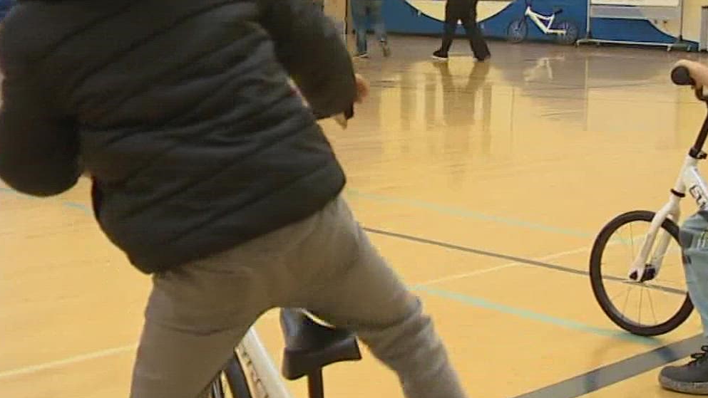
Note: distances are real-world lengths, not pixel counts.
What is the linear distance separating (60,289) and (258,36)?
3.11m

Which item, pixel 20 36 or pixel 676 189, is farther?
pixel 676 189

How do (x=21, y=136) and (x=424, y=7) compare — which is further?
(x=424, y=7)

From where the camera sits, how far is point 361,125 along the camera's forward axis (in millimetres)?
9593

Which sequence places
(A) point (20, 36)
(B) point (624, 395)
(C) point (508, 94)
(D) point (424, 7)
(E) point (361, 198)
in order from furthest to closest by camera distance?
(D) point (424, 7) > (C) point (508, 94) > (E) point (361, 198) > (B) point (624, 395) > (A) point (20, 36)

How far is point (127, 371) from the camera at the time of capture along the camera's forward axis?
12.6 feet

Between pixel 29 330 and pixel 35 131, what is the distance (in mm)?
2531

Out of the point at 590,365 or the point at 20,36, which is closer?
the point at 20,36

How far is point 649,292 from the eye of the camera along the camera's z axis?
4619 millimetres

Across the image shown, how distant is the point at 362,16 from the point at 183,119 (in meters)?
15.5

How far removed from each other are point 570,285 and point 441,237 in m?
0.94

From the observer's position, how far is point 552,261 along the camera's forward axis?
5.22 metres

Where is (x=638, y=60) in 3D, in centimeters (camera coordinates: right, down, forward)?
(405, -198, 1757)

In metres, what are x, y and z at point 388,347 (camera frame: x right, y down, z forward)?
(0.06, 0.24, 2.05)

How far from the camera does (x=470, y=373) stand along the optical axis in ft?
12.4

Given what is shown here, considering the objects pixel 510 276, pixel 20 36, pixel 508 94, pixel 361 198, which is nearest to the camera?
pixel 20 36

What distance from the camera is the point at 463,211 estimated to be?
6272 millimetres

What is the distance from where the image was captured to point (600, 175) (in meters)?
7.36

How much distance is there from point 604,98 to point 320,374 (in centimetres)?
1033

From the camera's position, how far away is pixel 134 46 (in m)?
1.76

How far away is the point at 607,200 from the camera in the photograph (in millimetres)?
6581

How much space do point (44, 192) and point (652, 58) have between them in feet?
55.6

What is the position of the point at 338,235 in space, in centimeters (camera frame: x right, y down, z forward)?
(-2, 6, 190)
